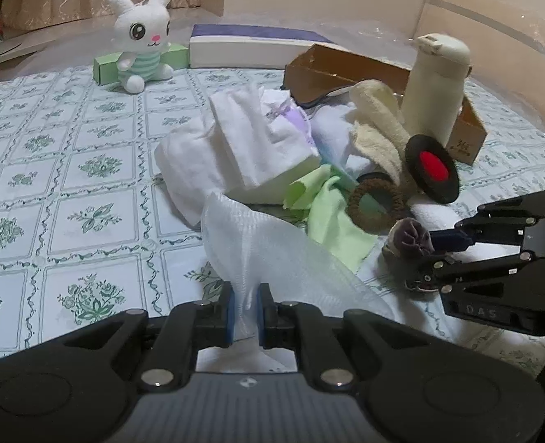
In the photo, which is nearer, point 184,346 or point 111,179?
point 184,346

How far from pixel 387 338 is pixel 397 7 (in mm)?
1942

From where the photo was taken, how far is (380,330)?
0.087 metres

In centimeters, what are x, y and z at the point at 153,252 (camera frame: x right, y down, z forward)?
(-9.2, 2.5, 22.5)

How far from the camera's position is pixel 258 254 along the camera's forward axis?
6.03 inches

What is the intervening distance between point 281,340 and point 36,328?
180mm

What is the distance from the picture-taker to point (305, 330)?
85 millimetres

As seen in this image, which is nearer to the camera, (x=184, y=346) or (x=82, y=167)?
(x=184, y=346)

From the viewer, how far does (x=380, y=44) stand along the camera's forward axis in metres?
1.065

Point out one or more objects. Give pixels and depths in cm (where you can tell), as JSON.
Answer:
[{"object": "sheer white mesh cloth", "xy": [256, 251]}, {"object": "green floral sheet", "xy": [29, 168], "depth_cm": 27.3}]

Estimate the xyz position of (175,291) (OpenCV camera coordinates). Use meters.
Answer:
(-0.068, 0.049, 0.205)

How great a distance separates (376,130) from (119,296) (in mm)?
282

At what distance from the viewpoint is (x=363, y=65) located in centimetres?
55.7

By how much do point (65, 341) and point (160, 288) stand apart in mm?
139

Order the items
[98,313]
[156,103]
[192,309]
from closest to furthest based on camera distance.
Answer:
1. [192,309]
2. [98,313]
3. [156,103]

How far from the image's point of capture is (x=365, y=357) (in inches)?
2.95

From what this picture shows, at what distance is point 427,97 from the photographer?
0.273 meters

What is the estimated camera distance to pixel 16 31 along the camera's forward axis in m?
1.174
